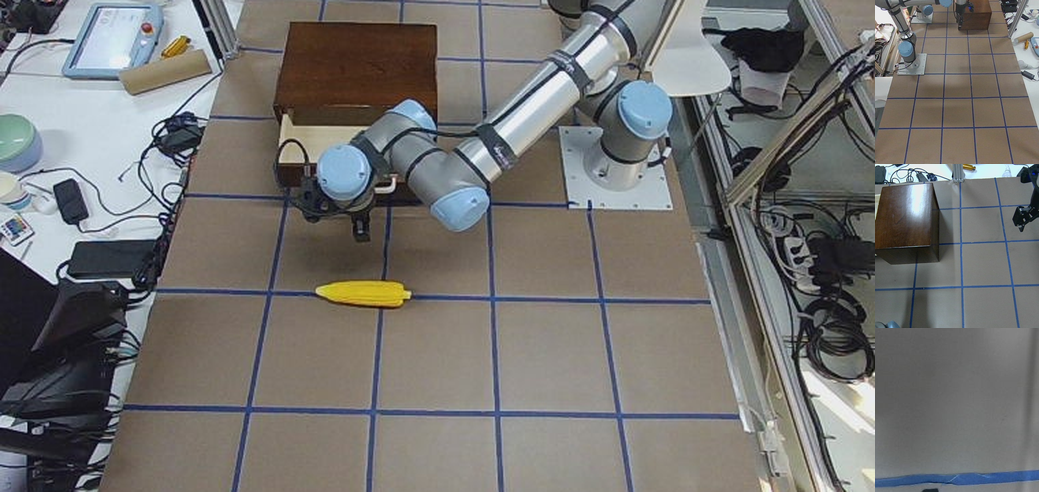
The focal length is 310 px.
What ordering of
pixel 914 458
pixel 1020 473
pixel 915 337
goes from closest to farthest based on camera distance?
pixel 915 337 → pixel 914 458 → pixel 1020 473

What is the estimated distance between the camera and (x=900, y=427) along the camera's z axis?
25.4 cm

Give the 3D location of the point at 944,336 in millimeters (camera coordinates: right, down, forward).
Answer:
(-10, -58, 244)

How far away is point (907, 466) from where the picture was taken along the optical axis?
262 mm

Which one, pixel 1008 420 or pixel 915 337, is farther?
pixel 1008 420

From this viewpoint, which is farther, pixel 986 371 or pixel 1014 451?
pixel 1014 451

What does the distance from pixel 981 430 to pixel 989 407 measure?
0.070 feet

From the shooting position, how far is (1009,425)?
0.274 meters

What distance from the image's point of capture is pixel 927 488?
27.0cm

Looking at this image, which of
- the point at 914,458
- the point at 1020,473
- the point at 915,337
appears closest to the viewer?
the point at 915,337

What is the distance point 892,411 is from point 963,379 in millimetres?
60

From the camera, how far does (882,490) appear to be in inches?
10.32

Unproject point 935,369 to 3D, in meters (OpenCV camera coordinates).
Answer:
(-0.017, -0.032, 0.249)

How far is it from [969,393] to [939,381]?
1.07 inches

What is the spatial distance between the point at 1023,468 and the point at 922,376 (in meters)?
0.125

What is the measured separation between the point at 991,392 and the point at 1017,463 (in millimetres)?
72

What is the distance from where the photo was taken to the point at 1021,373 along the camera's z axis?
0.265 meters

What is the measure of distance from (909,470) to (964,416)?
61mm

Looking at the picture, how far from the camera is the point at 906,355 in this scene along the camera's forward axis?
0.242m

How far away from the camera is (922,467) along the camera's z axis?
0.870ft

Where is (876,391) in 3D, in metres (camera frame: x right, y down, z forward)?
(-0.059, -0.014, 0.244)

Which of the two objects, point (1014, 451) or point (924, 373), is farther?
point (1014, 451)

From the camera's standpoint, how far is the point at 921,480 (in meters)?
0.267
